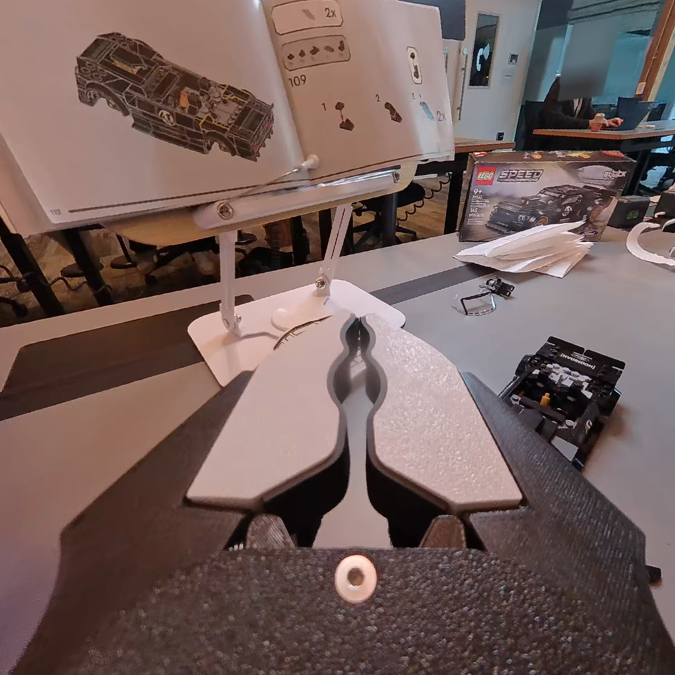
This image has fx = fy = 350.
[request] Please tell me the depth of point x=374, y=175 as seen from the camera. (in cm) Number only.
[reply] 33.4
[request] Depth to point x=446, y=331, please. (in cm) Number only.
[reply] 39.6
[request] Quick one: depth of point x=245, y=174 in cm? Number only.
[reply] 25.0
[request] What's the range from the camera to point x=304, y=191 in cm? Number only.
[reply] 28.5
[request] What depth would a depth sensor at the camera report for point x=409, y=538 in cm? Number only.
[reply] 20.2
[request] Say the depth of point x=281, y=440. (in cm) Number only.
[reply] 7.6
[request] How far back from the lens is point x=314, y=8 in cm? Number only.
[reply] 26.0
